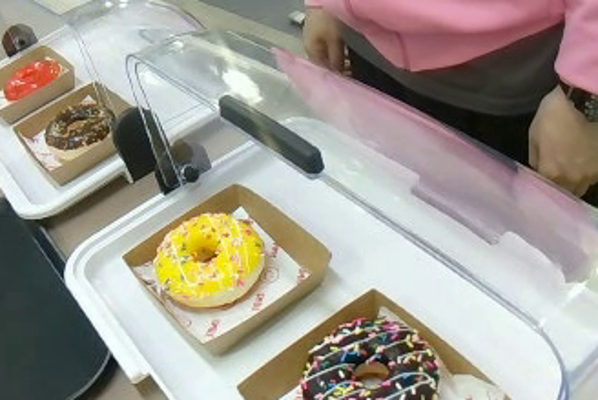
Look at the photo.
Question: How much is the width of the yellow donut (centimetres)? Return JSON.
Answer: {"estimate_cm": 9.2}

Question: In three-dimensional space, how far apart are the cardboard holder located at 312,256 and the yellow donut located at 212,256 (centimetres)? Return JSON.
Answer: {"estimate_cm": 8.7}

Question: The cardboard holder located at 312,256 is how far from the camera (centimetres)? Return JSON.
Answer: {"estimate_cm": 53.7}

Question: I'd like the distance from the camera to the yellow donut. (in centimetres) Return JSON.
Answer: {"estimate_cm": 56.3}

